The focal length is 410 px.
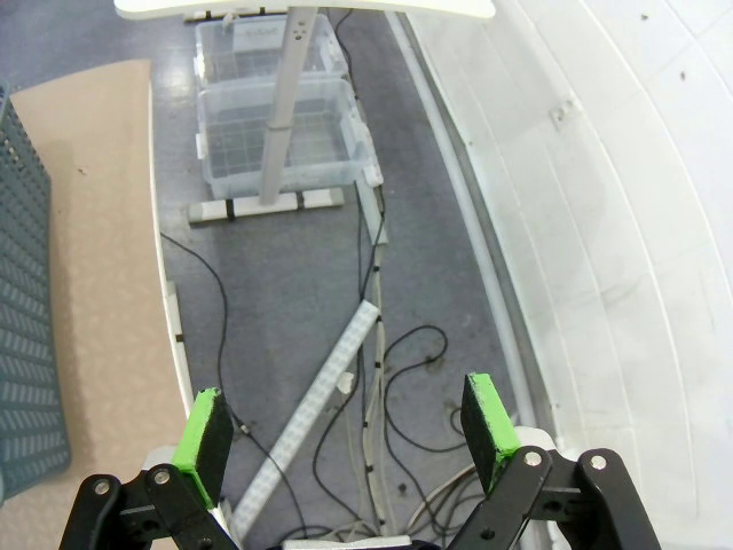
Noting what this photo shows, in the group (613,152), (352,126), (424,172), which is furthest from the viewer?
(424,172)

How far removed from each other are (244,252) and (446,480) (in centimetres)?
94.6

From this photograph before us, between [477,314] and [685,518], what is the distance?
37.77 inches

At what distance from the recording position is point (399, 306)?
1.31 meters

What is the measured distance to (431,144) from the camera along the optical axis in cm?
154.7

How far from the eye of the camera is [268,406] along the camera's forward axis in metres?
1.12

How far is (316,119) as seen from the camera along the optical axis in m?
1.43

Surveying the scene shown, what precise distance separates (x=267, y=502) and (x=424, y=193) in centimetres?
114.3

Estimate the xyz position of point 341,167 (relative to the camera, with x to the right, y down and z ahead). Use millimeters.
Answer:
(-81, -382, 1310)

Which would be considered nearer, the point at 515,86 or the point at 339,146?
the point at 515,86

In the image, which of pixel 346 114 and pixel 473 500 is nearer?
pixel 473 500

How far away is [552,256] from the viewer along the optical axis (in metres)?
1.19

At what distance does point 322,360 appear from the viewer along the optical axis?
47.15 inches

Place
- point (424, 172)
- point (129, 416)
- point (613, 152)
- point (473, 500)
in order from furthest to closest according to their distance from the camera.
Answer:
point (424, 172), point (473, 500), point (613, 152), point (129, 416)

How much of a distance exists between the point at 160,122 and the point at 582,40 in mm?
1375

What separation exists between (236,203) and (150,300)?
1.00 metres

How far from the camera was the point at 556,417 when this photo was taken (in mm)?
1269

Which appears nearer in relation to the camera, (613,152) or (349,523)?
(613,152)

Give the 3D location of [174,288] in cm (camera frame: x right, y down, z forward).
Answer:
(-56.8, 0.6, 114.4)

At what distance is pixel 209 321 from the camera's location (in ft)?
3.76

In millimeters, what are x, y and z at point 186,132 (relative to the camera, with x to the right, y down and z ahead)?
(-633, -538, 1296)

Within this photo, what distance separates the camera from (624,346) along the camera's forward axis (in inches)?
38.12

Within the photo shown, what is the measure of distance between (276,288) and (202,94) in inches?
26.82
